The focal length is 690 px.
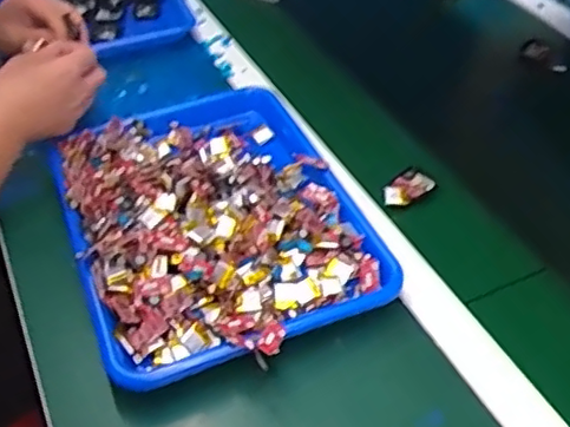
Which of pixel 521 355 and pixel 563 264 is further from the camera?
pixel 563 264

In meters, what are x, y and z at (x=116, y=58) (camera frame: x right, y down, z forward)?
(-0.207, -0.190, 0.847)

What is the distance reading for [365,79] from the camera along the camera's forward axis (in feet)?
3.335

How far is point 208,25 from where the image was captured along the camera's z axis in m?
0.933

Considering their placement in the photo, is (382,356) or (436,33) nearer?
(382,356)

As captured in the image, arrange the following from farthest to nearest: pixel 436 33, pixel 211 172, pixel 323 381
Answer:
pixel 436 33
pixel 211 172
pixel 323 381

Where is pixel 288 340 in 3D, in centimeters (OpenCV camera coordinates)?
(0.3, 9.9, 53.8)

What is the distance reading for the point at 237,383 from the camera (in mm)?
535

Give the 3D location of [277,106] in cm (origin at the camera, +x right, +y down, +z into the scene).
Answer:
(-0.8, -11.7, 75.5)

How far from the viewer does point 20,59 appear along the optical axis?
0.655m

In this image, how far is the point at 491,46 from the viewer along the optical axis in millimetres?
951

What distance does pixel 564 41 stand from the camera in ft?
3.120

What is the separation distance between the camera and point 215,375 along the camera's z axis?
1.730 feet

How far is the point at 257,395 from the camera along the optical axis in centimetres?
54.7

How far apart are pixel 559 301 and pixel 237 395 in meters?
0.283

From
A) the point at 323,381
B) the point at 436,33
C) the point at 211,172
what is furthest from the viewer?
the point at 436,33

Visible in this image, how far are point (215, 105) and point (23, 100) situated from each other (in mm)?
196

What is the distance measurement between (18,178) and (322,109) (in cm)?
49.6

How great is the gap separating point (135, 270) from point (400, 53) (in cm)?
59.2

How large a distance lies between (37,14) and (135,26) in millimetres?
192

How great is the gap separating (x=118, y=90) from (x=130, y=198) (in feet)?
0.790

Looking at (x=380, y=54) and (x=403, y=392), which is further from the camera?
(x=380, y=54)

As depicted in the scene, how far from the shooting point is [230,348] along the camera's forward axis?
1.700 ft
